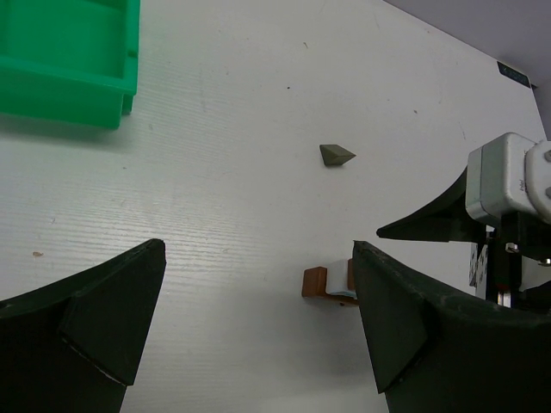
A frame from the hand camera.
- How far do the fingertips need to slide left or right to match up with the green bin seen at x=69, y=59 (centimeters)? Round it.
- For the green bin seen at x=69, y=59: 19 cm to the left.
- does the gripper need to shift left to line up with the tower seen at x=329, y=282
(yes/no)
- no
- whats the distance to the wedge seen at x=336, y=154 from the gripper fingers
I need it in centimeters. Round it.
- The fingertips are 28 cm from the wedge seen at x=336, y=154.
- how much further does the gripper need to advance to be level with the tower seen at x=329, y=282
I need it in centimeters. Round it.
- Estimated 7 cm.
